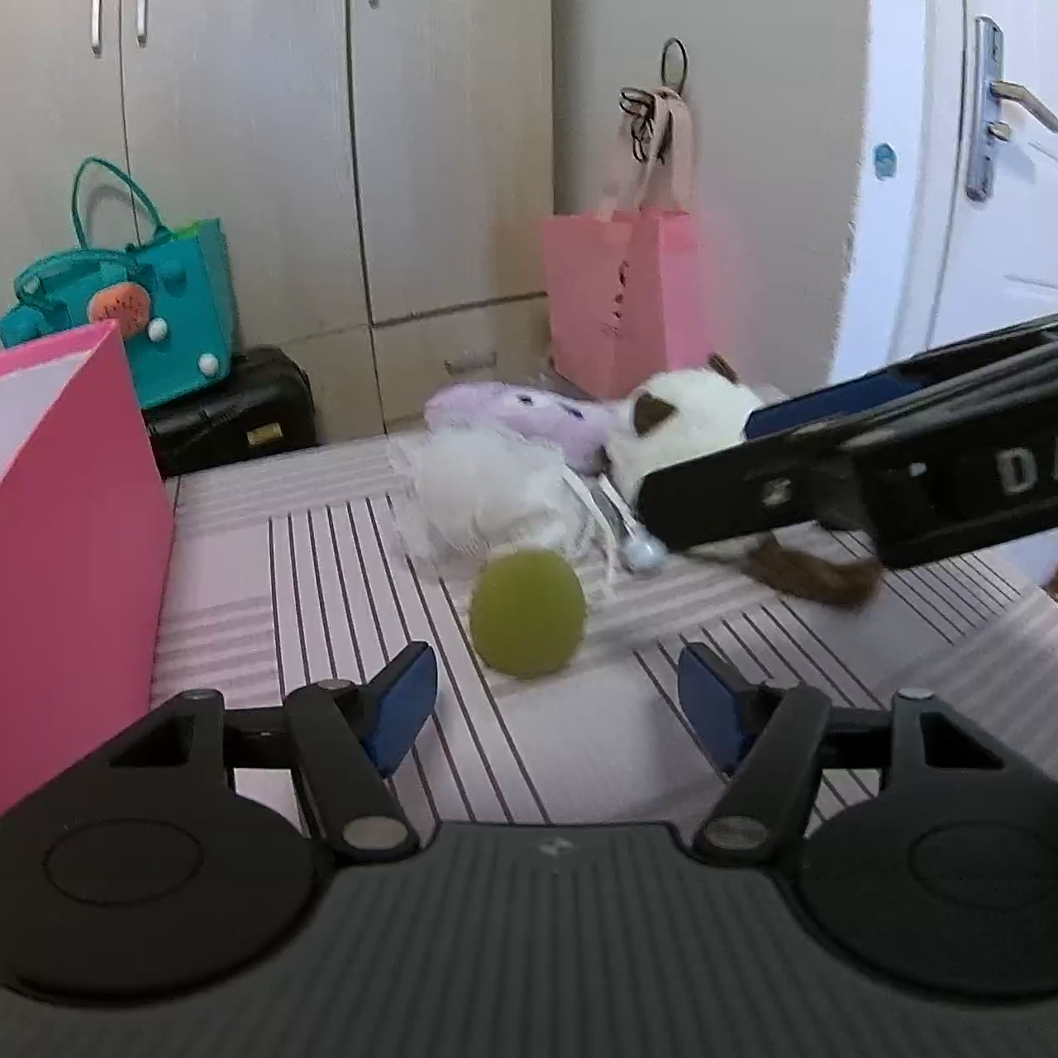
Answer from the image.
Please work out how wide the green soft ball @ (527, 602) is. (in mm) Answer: Roughly 38 mm.
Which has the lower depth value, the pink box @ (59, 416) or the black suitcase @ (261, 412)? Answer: The pink box is the nearer one.
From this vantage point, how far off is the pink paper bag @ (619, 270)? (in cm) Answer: I'd say 75.8 cm.
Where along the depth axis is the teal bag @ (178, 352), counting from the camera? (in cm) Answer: 66.2 cm from the camera.
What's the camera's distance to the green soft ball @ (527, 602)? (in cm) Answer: Around 19.4 cm.
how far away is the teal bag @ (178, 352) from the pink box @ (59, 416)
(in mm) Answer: 629 mm
